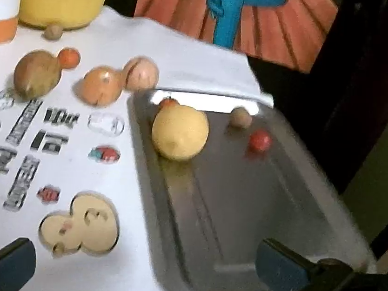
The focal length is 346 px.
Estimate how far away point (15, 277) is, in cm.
11.6
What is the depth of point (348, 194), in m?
0.91
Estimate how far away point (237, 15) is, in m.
0.91
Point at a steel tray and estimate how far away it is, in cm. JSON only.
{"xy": [240, 231], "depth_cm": 29.2}
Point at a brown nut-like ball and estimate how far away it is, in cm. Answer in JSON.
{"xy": [239, 117], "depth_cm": 41.5}
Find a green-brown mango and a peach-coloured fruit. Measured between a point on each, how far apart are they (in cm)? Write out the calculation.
Green-brown mango: at (35, 73), depth ≈ 35.2 cm
Peach-coloured fruit: at (141, 73), depth ≈ 42.8 cm
Offset across the image ≈ 11.4 cm
Depth offset = 42.8 - 35.2 = 7.6 cm
Total distance = sqrt(offset across the image^2 + depth offset^2) = sqrt(11.4^2 + 7.6^2) = 13.7 cm
